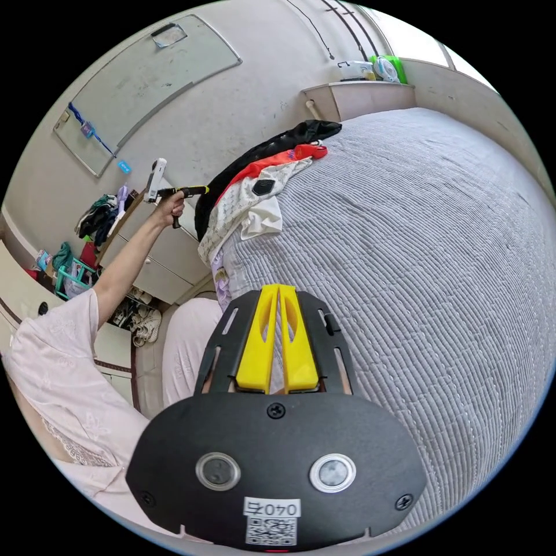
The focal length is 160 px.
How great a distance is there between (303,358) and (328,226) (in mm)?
262

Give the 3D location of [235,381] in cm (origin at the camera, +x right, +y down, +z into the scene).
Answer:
(-1.8, 4.2, 6.0)

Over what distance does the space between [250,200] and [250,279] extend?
0.205 metres

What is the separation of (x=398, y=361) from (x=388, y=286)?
98 mm

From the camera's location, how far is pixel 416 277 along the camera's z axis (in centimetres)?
17.6

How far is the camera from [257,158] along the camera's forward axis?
44.4 cm

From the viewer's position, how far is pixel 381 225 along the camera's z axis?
9.26 inches

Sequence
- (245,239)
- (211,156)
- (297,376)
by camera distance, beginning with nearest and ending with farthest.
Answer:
1. (297,376)
2. (245,239)
3. (211,156)

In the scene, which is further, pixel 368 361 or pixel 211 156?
pixel 211 156

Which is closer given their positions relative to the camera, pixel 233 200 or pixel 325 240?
pixel 325 240

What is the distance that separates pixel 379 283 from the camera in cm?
19.5

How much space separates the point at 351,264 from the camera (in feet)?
0.738

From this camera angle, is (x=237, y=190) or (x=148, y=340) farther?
(x=148, y=340)

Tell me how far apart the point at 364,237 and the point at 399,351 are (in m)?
0.178

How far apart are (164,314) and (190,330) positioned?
1.207 metres

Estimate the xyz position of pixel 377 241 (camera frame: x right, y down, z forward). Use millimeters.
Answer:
(159, -66, 225)

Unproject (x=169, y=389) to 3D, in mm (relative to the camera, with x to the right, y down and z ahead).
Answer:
(-200, 195, 221)

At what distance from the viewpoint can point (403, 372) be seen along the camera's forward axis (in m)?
0.135

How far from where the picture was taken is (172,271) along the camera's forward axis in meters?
0.864

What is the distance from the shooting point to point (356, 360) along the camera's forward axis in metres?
0.166

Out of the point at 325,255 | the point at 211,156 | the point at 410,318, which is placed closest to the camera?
the point at 410,318

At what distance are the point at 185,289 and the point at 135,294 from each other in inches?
20.54

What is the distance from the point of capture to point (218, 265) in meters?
0.373
